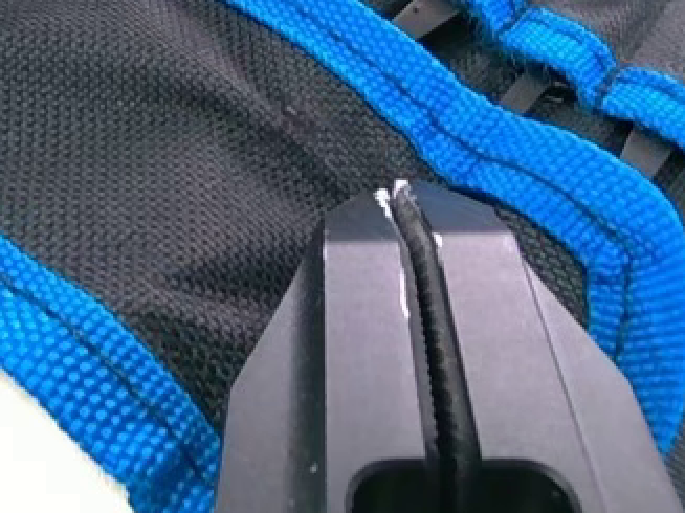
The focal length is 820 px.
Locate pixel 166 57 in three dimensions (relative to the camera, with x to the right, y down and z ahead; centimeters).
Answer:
(-2.4, -2.7, 10.8)

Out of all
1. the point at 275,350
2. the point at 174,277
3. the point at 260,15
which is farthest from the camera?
the point at 260,15

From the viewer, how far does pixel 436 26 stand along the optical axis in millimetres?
117

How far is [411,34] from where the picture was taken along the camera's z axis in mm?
117

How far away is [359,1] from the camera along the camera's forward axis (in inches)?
4.71

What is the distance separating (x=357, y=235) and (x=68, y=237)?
3.7cm

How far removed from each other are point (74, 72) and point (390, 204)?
0.048 m

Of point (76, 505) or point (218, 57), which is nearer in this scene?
point (76, 505)

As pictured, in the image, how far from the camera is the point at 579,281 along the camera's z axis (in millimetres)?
99

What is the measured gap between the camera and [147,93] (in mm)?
105

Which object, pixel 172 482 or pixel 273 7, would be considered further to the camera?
pixel 273 7

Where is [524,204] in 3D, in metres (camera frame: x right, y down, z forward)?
(0.023, -0.007, 0.103)

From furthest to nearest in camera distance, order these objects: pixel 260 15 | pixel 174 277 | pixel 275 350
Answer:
pixel 260 15
pixel 174 277
pixel 275 350

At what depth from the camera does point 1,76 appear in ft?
0.336

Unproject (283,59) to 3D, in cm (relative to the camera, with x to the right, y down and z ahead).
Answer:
(-0.8, -2.8, 11.2)

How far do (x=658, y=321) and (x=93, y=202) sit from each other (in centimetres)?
6.7

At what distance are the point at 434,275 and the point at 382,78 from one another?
0.046m

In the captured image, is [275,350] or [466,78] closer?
[275,350]

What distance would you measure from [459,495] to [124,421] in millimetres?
40

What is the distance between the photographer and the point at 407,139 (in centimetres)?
10.8

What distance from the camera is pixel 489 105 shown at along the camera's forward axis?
0.108 meters

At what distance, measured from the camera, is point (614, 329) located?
0.311ft
